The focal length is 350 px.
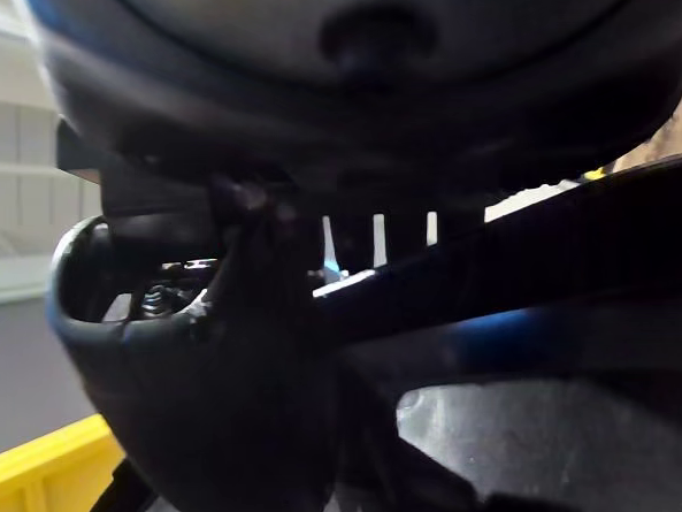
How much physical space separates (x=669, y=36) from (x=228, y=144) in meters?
0.076

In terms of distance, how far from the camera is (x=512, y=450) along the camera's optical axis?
7.0cm

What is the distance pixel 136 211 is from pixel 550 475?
0.315 ft

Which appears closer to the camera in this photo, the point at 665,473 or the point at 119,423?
the point at 665,473

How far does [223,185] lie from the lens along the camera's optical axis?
6.9cm

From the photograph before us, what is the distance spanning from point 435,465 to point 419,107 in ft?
0.249

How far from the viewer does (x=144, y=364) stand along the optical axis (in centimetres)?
6.2

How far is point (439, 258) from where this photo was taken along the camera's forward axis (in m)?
0.083

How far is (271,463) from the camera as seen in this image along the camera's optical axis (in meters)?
0.075

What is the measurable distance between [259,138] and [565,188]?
0.055 m

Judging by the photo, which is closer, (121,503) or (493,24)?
(493,24)

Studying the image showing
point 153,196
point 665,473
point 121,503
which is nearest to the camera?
point 665,473

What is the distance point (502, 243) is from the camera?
7.4 cm

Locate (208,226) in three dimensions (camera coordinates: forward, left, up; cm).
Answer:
(7.1, 2.7, 0.6)

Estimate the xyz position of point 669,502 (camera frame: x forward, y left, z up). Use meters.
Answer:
(0.043, -0.043, -0.033)

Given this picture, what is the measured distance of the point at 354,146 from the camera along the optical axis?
0.066 meters

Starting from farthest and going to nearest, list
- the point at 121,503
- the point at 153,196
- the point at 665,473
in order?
the point at 121,503
the point at 153,196
the point at 665,473

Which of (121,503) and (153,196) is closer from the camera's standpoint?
(153,196)

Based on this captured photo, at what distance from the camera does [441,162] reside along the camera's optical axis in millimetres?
69

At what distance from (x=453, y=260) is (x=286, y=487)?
6.4 centimetres

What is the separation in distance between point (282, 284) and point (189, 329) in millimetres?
20

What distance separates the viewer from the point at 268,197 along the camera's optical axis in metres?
0.074

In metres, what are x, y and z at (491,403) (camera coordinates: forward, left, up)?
(0.074, -0.033, -0.032)
